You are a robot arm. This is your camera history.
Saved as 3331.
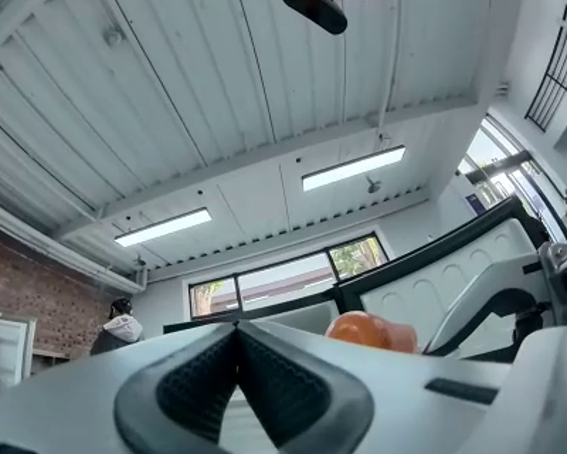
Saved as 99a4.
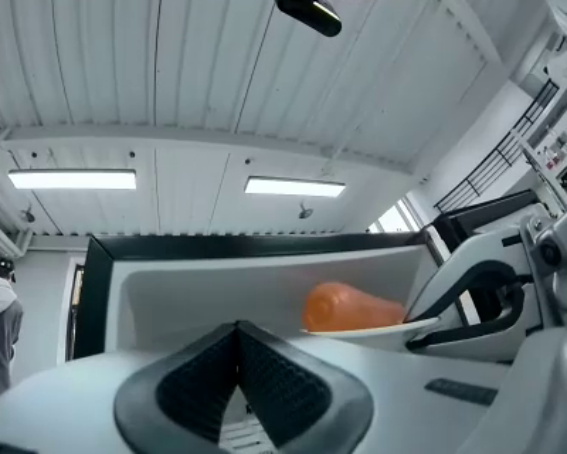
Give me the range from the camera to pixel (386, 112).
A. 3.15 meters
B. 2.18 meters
B
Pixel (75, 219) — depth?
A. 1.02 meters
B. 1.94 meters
B
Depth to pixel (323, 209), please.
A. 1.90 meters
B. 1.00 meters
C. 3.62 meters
C
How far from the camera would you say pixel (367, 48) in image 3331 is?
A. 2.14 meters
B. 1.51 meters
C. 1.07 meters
B
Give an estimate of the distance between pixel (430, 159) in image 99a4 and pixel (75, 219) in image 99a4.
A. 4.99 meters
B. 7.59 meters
A
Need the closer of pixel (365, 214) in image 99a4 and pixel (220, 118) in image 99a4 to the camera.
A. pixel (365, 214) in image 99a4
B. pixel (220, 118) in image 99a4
B
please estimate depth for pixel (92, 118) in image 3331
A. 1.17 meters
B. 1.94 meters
A
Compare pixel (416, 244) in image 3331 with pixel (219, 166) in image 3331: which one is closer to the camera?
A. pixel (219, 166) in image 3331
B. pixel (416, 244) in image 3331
A
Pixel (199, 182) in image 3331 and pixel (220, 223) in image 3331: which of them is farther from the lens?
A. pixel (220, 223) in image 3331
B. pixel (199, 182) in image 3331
A
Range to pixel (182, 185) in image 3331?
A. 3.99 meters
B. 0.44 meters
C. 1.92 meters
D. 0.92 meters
C
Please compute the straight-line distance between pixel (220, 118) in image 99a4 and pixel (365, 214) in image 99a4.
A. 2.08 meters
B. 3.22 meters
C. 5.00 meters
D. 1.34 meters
B
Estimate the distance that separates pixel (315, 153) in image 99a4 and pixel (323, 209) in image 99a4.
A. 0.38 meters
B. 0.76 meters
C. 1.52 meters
C
